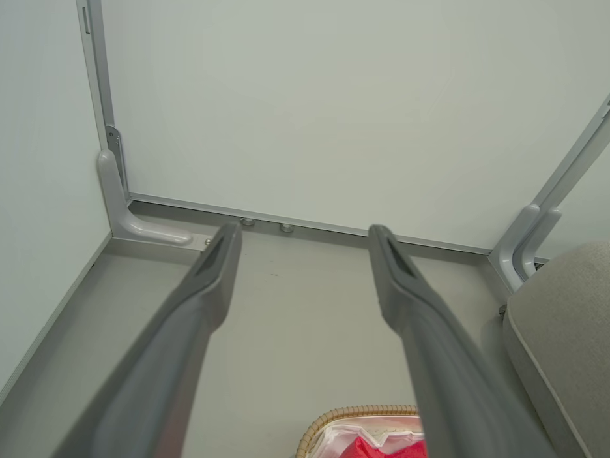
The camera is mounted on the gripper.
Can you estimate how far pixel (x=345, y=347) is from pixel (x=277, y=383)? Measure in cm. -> It comes to 15 centimetres.
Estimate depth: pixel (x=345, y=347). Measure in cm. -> Pixel (x=345, y=347) sits about 59 centimetres away.
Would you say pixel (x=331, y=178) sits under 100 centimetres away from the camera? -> yes
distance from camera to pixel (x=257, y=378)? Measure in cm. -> Approximately 50 centimetres.
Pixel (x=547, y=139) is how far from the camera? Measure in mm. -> Estimated at 670 millimetres.
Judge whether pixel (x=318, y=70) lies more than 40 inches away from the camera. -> no
